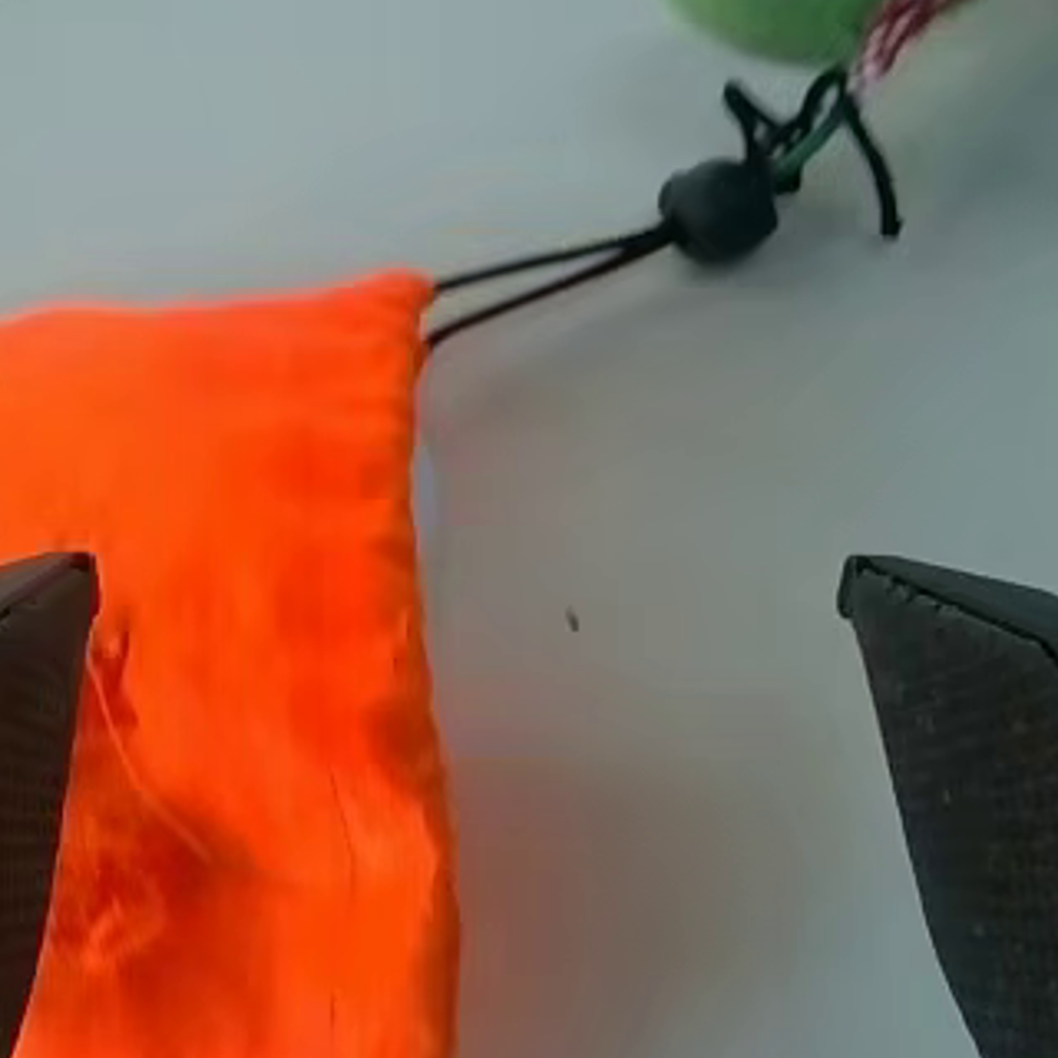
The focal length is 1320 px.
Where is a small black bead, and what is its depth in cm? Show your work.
Pixel: (719, 209)
Endpoints: (671, 236), (771, 186)
Size in pixels = √((771 - 671)² + (236 - 186)²) = 112 px
Physical size ≈ 1.7 cm
Depth = focal length · physical size / size in pixels = 1320 · 1.7 / 112 = 20.0 cm
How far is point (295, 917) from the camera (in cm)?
13.4
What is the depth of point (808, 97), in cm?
21.0
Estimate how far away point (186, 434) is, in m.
0.178
